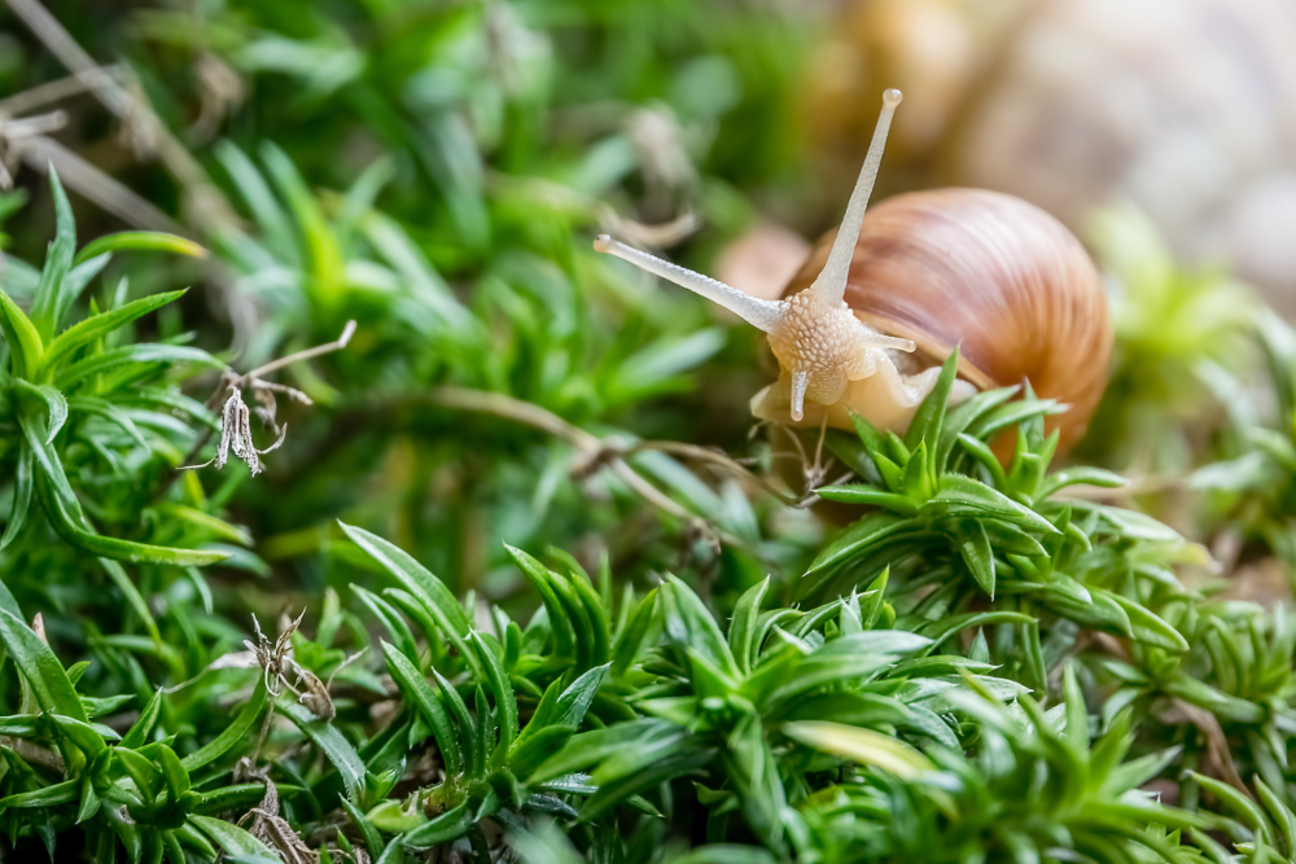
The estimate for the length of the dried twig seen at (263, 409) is 2.1 cm.
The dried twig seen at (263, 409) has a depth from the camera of 11.6 cm.
